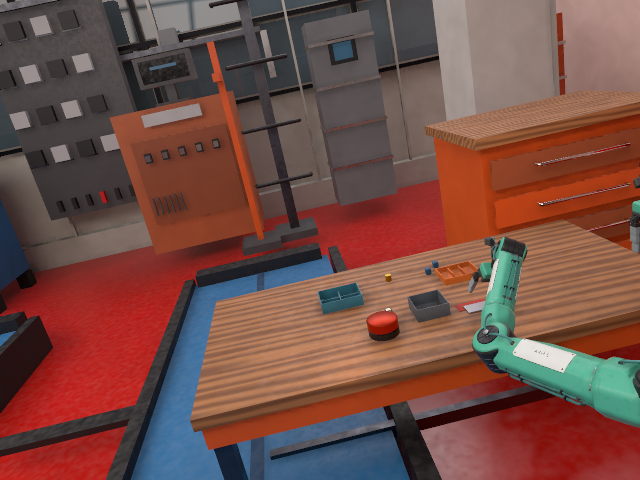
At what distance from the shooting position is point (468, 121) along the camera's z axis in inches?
121.70

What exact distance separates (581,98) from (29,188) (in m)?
6.456

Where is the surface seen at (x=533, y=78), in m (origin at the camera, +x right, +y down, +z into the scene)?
(1.660, -1.256, 3.768)

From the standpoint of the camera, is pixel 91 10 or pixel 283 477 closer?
pixel 283 477

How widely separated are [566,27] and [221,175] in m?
4.256

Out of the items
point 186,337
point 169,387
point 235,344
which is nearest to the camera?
point 235,344

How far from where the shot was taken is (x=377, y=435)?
2.069 meters

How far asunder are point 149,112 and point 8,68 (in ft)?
6.522

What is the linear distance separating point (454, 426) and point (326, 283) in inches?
38.06

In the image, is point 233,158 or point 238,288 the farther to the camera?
point 233,158

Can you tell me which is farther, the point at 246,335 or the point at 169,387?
the point at 169,387

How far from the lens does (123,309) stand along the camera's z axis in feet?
15.427

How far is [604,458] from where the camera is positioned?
80.17 inches

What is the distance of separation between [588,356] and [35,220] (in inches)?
280.49

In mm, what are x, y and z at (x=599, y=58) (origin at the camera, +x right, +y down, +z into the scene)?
(2950, -1916, 5115)

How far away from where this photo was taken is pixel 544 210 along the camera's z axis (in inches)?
105.59

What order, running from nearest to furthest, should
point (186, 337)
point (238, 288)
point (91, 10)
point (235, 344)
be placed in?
point (235, 344)
point (186, 337)
point (238, 288)
point (91, 10)

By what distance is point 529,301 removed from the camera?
1721 mm

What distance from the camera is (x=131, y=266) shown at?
5967 mm

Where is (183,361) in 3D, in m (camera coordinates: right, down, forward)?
(-0.844, 0.752, 2.998)

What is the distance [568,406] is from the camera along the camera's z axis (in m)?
2.350

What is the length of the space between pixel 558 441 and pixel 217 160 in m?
4.094

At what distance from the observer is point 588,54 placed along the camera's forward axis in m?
5.271
